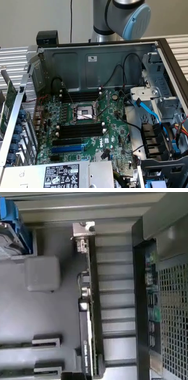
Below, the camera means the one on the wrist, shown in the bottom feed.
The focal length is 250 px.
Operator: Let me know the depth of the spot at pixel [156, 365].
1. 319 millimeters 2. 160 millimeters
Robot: 1
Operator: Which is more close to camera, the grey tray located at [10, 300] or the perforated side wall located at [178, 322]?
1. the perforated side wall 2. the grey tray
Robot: 1
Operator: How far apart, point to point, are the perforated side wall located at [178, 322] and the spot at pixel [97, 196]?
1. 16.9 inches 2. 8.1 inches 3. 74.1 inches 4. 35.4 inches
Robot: 2
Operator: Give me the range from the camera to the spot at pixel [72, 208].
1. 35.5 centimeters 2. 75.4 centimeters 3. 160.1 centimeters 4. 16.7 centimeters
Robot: 1
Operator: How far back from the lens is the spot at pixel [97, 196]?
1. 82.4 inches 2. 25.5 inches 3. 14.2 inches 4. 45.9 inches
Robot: 3
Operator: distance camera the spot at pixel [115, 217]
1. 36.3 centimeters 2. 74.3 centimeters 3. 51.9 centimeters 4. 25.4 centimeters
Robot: 1
